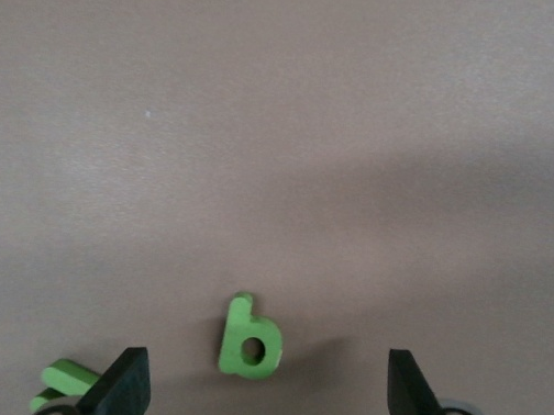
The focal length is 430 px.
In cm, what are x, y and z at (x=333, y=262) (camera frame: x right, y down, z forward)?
(2.3, 2.3, 17.5)

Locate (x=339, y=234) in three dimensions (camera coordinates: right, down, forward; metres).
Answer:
(0.025, 0.011, 0.173)

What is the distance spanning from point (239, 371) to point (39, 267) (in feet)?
0.31

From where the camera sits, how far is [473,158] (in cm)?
16.8

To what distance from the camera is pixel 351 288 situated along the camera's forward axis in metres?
0.17

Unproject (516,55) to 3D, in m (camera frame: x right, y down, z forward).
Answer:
(0.094, -0.060, 0.163)

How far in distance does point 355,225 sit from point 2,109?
152mm

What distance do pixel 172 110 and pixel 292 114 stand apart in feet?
0.16

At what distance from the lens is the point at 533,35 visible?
162 millimetres

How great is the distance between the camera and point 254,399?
182mm

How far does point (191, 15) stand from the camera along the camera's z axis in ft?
0.56

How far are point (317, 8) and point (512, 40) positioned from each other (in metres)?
0.08

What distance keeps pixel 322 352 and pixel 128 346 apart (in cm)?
8.3

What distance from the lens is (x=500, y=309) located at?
0.17 meters

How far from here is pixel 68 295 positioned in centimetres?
18.3

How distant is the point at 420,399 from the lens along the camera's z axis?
0.12 metres

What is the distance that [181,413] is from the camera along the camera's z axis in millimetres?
184

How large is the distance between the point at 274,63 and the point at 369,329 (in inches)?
4.56
